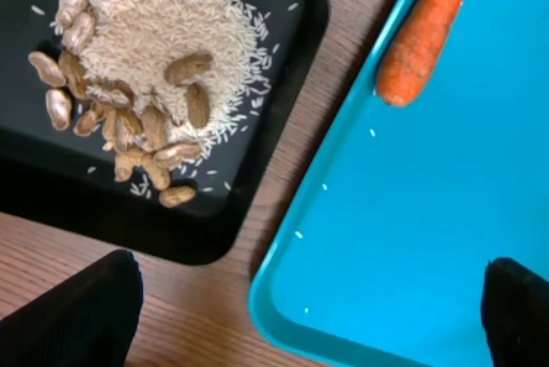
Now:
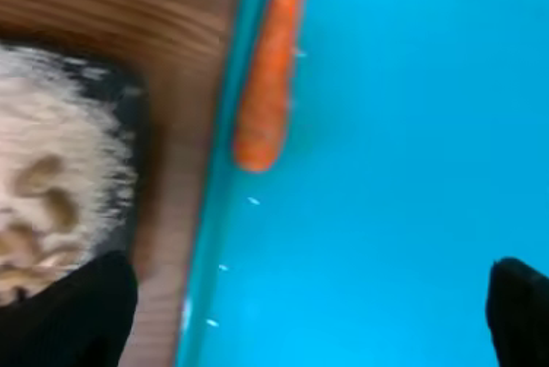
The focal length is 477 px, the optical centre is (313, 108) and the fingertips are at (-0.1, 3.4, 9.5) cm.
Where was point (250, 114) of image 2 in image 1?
[409, 49]
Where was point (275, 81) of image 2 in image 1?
[440, 23]
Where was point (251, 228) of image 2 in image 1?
[363, 157]
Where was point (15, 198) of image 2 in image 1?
[162, 83]
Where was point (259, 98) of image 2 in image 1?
[421, 36]
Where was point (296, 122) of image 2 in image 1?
[438, 69]
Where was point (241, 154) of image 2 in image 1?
[384, 85]
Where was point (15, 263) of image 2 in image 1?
[142, 145]
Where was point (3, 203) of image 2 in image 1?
[149, 86]
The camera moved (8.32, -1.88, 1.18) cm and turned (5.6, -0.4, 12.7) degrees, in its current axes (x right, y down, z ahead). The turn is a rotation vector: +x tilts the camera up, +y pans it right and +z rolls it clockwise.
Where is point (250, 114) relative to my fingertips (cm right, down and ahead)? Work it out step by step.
Same point in image 1: (409, 49)
Lens distortion: small
Without the rotation = (409, 49) rotated by (-5.6, 0.4, -12.7) degrees = (401, 76)
Shift in x = 401 − 250 = 151 px
Pixels from centre = 401 − 313 = 88 px
Depth = (focal length × move right − pixels from centre × move ahead) / shift = (477 × 8.32 − 88 × 1.18) / 151 = (3968.64 − 103.84) / 151 = 3864.8 / 151 = 25.6 cm
Right of the camera = (x − centre x) × depth / focal length = (250 − 313) × 25.6 / 477 = -3.4 cm
Down from the camera = (y − centre y) × depth / focal length = (114 − 108) × 25.6 / 477 = 0.3 cm
From the fingertips = (right, down, depth) − fingertips = (-3.4, 0.3, 25.6) − (-0.1, 3.4, 9.5) = (-3.3, -3.1, 16.1) cm
Would the fingertips close on that exact spot? no
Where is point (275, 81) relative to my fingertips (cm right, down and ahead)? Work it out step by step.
Same point in image 1: (440, 23)
Lens distortion: small
Without the rotation = (440, 23) rotated by (-5.6, 0.4, -12.7) degrees = (425, 44)
Shift in x = 425 − 275 = 150 px
Pixels from centre = 425 − 313 = 112 px
Depth = (focal length × move right − pixels from centre × move ahead) / shift = (477 × 8.32 − 112 × 1.18) / 150 = (3968.64 − 132.16) / 150 = 3836.48 / 150 = 25.6 cm
Right of the camera = (x − centre x) × depth / focal length = (275 − 313) × 25.6 / 477 = -2.0 cm
Down from the camera = (y − centre y) × depth / focal length = (81 − 108) × 25.6 / 477 = -1.4 cm
From the fingertips = (right, down, depth) − fingertips = (-2.0, -1.4, 25.6) − (-0.1, 3.4, 9.5) = (-1.9, -4.8, 16.1) cm
Would the fingertips close on that exact spot? no
